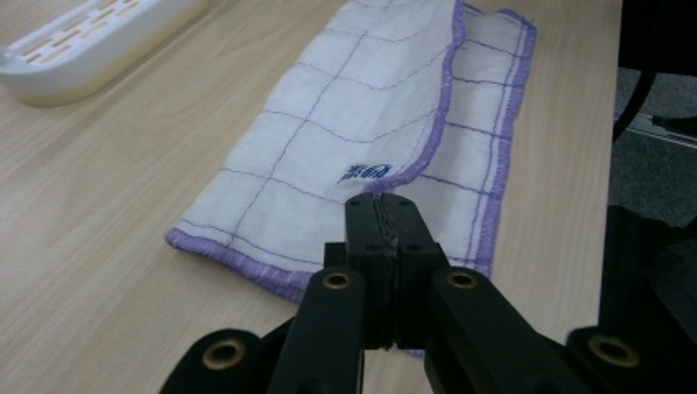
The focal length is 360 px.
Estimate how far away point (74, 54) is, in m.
0.212
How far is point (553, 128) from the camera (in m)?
0.219
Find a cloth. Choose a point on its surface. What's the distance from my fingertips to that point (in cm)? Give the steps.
Where the fingertips would meet: pixel (379, 220), depth ~ 11.4 cm
Cloth: pixel (385, 119), depth ~ 21.5 cm
Ahead = object depth - fingertip depth = 21.5 - 11.4 = 10.1 cm
Right of the fingertips ~ 1.3 cm
Down from the fingertips ~ -5.5 cm
Total distance = sqrt(ahead**2 + right**2 + down**2) = sqrt(10.1**2 + 1.3**2 + (-5.5)**2) = 11.6 cm
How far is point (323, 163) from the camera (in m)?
0.199
